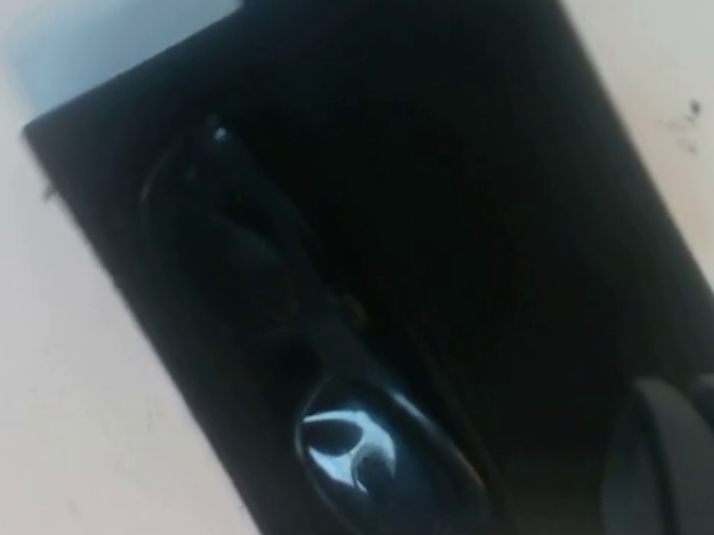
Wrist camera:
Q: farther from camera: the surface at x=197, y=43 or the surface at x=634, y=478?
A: The surface at x=197, y=43
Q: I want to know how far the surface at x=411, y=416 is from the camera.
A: Approx. 0.264 m
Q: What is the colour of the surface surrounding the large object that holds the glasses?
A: The surrounding surface is off-white.
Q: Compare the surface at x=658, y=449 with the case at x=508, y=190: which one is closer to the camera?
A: The surface at x=658, y=449
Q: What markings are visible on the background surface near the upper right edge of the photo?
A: Small dark specks
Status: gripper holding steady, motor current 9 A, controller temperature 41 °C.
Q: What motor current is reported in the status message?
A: 9 A
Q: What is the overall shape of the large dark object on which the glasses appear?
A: The large dark object is rectangular.
